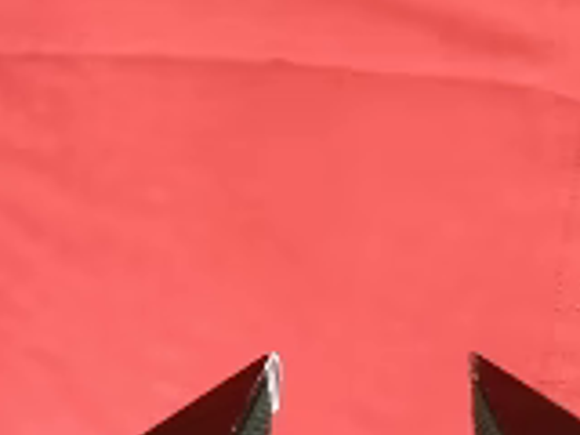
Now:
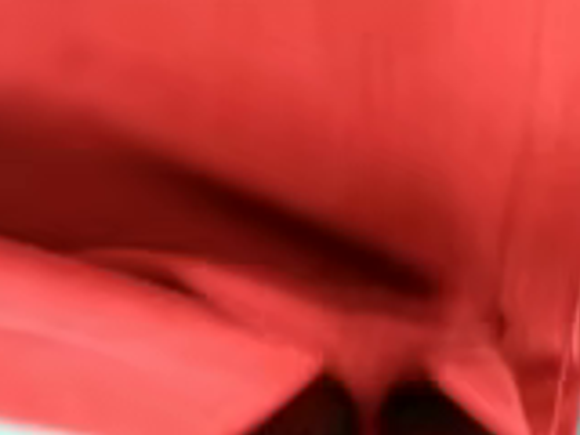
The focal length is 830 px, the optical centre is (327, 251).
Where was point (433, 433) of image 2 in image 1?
on the gripper
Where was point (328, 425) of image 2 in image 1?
on the gripper
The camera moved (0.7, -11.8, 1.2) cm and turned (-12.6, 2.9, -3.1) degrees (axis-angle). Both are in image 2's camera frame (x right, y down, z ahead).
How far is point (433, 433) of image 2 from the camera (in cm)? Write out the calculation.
In image 1: it moves with the camera, so can't triangulate
Depth by eye ≈ 12.7 cm
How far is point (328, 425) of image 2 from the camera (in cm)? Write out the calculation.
In image 1: it moves with the camera, so can't triangulate
Depth by eye ≈ 13.2 cm
